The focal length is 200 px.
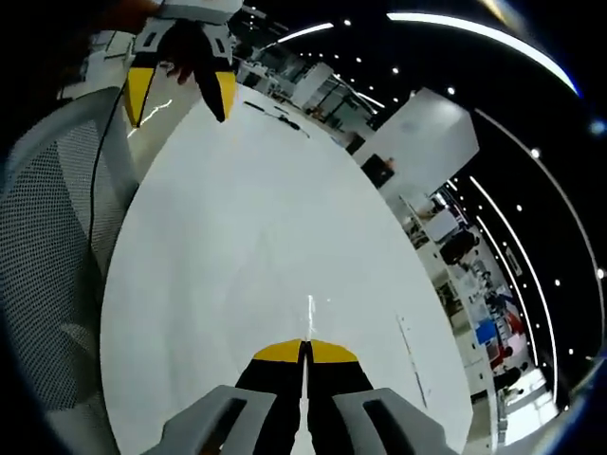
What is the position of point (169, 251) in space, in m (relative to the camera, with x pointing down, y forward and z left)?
(0.010, 0.207, 0.166)

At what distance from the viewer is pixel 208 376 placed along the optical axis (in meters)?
0.155

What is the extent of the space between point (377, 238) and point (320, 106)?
5526 mm

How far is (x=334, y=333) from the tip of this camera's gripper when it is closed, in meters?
0.200

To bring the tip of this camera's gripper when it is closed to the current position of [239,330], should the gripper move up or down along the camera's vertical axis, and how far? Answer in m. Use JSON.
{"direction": "down", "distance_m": 0.047}

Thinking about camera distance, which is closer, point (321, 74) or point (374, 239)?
point (374, 239)

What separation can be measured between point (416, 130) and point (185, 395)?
2779 millimetres

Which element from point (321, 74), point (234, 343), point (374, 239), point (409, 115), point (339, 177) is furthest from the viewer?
point (321, 74)

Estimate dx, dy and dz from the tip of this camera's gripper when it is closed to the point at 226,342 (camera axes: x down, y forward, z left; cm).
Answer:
(5.5, 6.5, 9.8)

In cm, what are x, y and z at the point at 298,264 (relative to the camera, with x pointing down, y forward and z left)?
(3.8, 34.8, 1.0)

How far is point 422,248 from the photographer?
1827 mm

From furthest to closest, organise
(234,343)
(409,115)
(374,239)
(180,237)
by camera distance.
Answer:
(409,115)
(374,239)
(180,237)
(234,343)

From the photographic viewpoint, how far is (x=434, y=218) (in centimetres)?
184.3

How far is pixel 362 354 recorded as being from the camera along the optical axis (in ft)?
1.011

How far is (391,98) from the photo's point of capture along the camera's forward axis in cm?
327.9

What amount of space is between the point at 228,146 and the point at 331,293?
418 mm

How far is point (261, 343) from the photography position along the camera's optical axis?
0.219m

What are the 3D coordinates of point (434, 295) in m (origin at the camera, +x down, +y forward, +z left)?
(0.262, 0.833, -0.657)

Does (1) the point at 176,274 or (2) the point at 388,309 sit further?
(2) the point at 388,309

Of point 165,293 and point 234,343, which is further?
point 234,343

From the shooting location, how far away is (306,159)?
28.67 inches

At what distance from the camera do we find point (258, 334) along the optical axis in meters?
0.225

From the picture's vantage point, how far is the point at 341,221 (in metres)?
0.578

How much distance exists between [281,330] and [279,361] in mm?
183

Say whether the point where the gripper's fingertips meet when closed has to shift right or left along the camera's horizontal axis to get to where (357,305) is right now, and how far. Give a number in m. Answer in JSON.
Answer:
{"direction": "right", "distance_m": 0.096}

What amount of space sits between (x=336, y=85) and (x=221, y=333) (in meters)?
6.068

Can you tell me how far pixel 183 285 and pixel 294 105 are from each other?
5904 millimetres
